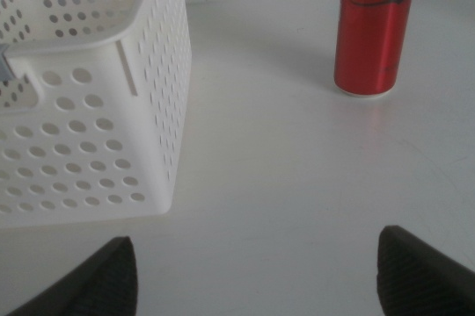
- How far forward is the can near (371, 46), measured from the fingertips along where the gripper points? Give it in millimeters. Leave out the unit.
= 242
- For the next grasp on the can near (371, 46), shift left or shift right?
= right
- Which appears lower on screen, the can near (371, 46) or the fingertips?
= the fingertips
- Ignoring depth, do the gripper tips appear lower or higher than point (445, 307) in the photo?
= higher
